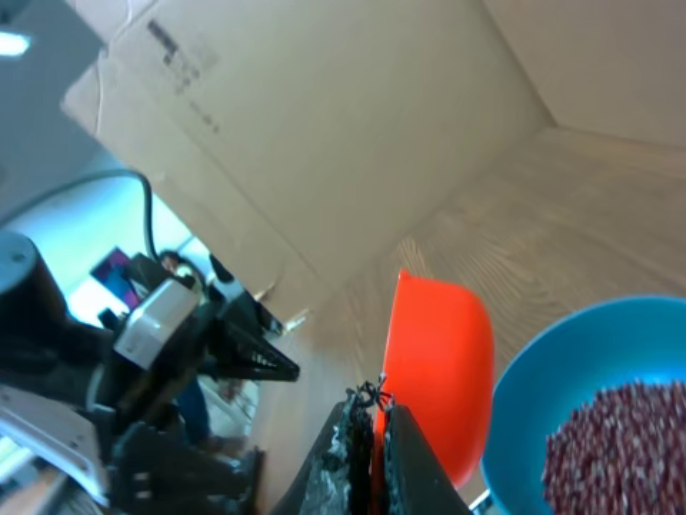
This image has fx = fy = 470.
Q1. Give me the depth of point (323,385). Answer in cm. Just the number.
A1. 76.5

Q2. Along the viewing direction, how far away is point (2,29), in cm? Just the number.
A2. 287.5

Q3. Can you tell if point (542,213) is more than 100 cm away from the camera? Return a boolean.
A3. false

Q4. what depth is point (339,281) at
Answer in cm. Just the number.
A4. 110.4

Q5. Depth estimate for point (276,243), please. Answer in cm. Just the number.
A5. 108.1

